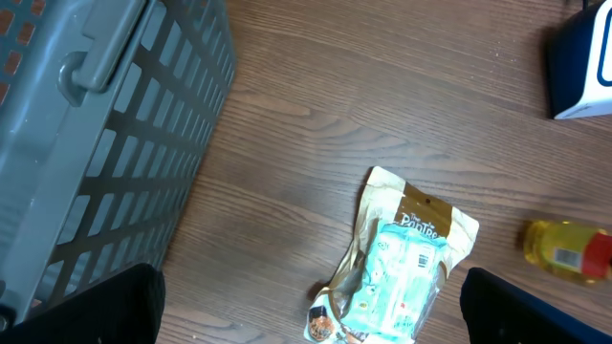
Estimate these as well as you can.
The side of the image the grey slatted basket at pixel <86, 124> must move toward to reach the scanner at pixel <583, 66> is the right.
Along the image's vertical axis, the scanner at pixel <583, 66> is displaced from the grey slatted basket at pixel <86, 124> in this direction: up.
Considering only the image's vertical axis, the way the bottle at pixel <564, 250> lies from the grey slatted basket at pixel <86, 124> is down.
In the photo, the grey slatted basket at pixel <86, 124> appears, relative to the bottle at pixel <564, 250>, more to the left.
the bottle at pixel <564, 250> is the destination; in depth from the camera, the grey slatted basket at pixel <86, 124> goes farther
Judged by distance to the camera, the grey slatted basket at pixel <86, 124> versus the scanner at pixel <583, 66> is closer.
